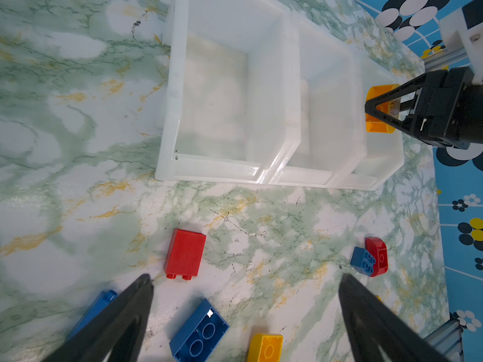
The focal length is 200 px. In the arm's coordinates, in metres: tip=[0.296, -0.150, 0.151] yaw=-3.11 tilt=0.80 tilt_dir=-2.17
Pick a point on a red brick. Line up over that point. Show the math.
Red brick: at (184, 252)
Where the gripper would land: (176, 241)
Error right in the image ≈ 0.009 m
Error up in the image ≈ -0.010 m
Image right, in the arm's axes = (cos(yaw), sin(yaw)) = (cos(-3.11), sin(-3.11)) = (-1.000, -0.032)
Image up, in the arm's axes = (-sin(yaw), cos(yaw)) = (0.032, -1.000)
Move = error right × image right + error up × image up = 0.009 × (-1.000, -0.032) + (-0.010) × (0.032, -1.000) = (-0.009, 0.010) m
Goal = tip + move = (0.296, -0.150) + (-0.009, 0.010) = (0.287, -0.140) m
Distance to move = √((-0.009)² + 0.010²) = 0.013 m
Lined up before moving (within 0.02 m)? 0.013 < 0.02, so yes
